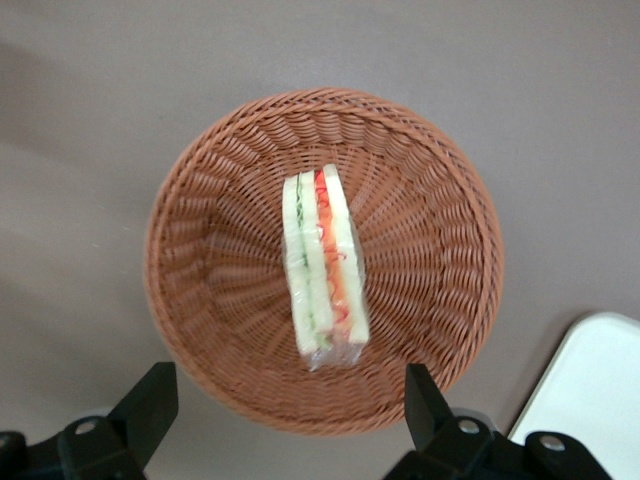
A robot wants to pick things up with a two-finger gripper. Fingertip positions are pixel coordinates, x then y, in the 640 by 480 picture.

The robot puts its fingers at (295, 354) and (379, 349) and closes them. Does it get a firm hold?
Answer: No

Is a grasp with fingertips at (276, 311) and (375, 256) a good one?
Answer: Yes

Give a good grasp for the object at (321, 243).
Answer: [[277, 298], [375, 259]]

